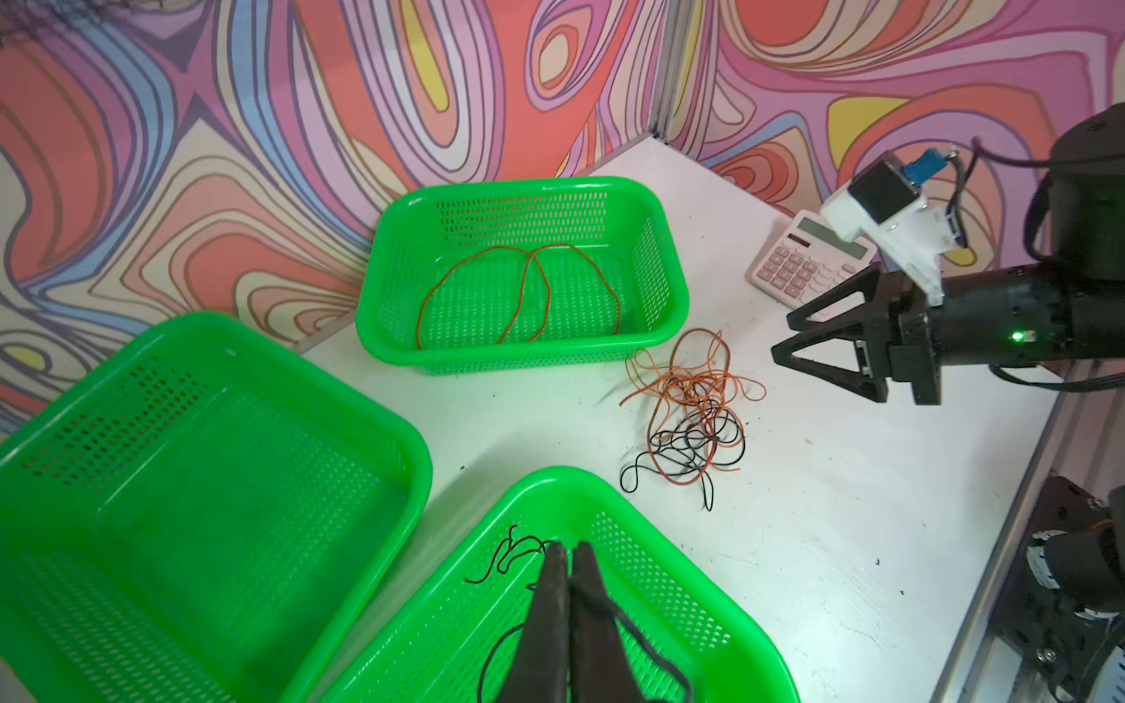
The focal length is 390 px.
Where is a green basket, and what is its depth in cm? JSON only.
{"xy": [603, 215], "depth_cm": 58.7}
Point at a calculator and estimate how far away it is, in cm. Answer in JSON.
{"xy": [806, 259], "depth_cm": 58.1}
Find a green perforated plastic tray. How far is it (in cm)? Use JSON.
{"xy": [423, 660], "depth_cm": 32.3}
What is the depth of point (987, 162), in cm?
49.7
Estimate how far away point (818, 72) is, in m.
0.578
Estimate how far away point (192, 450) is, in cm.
44.9
